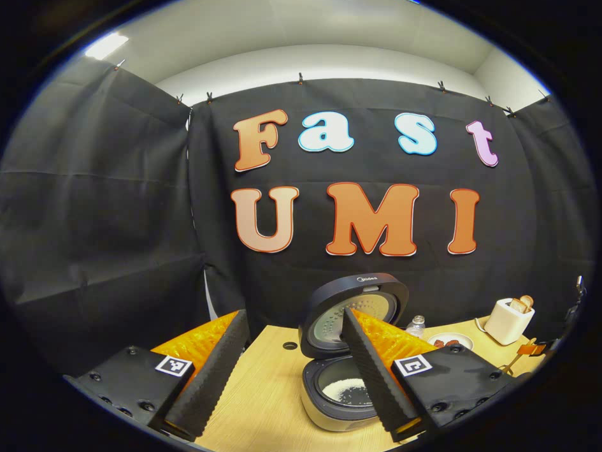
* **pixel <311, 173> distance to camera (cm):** 77.3
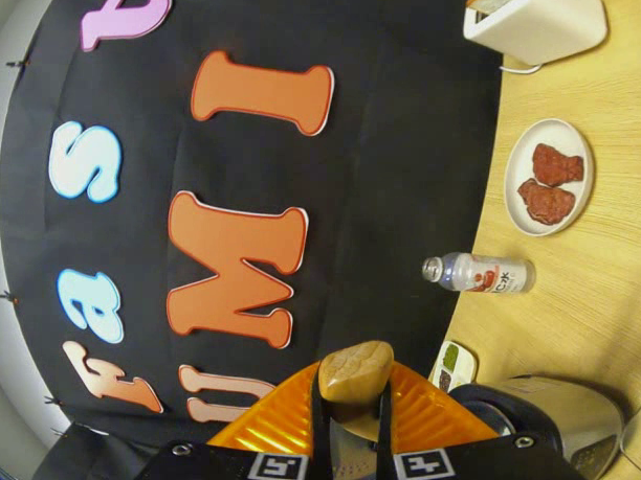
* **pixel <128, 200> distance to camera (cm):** 68.1
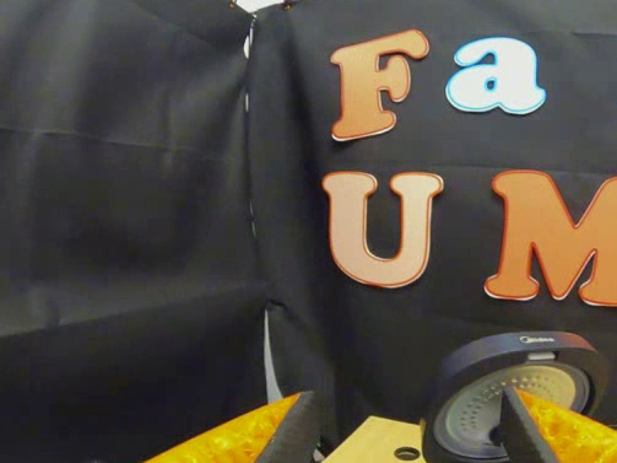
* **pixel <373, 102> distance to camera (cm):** 91.3
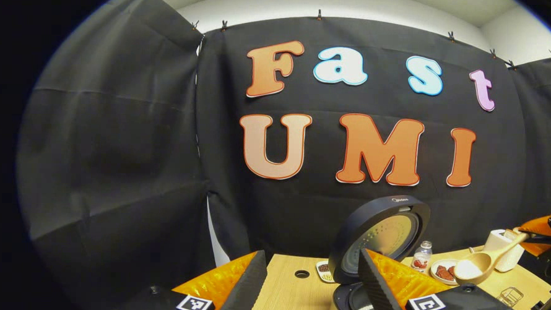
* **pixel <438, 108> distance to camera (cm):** 60.5
